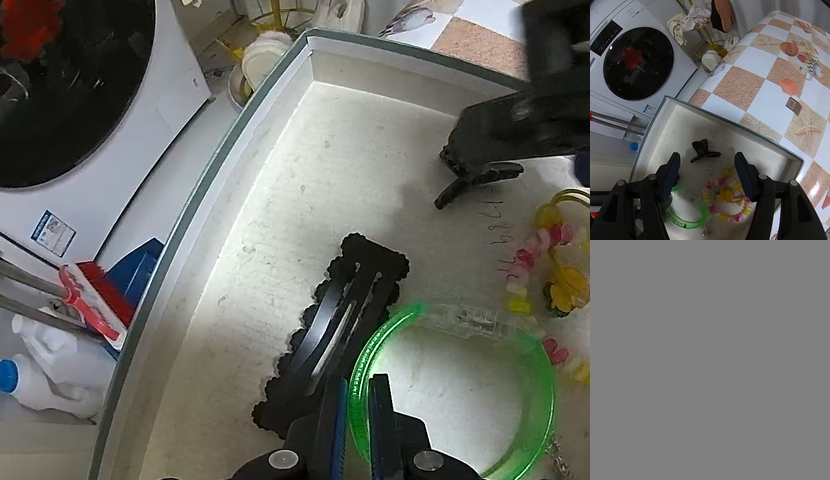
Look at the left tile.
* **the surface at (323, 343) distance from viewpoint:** 135 mm
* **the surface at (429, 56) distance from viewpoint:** 159 mm
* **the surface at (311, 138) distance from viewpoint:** 184 mm
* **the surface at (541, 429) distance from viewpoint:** 105 mm
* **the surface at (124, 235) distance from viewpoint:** 885 mm
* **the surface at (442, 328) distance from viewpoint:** 133 mm
